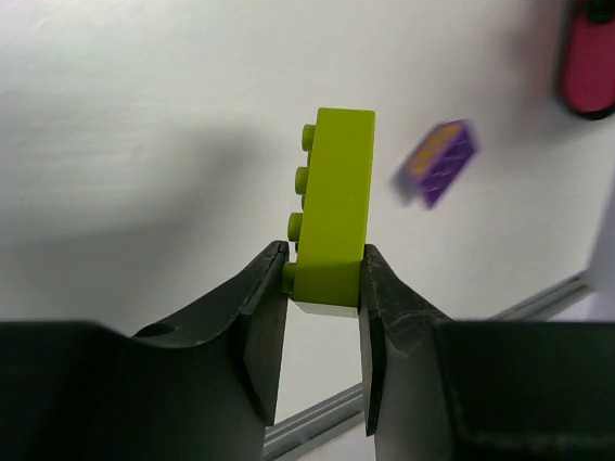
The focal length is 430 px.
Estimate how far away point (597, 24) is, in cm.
36.1
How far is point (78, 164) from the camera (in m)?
0.18
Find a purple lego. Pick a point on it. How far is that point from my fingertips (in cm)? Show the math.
Where the fingertips would meet: at (323, 252), depth ≈ 14.9 cm
Purple lego: at (432, 167), depth ≈ 29.6 cm
Forward = object depth − fingertip depth = 29.6 − 14.9 = 14.7 cm
Right of the fingertips ≈ 7.0 cm
Down from the fingertips ≈ -4.3 cm
Straight-line distance = √(forward² + right² + down²) = √(14.7² + 7.0² + (-4.3)²) = 16.8 cm
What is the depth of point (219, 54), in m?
0.20
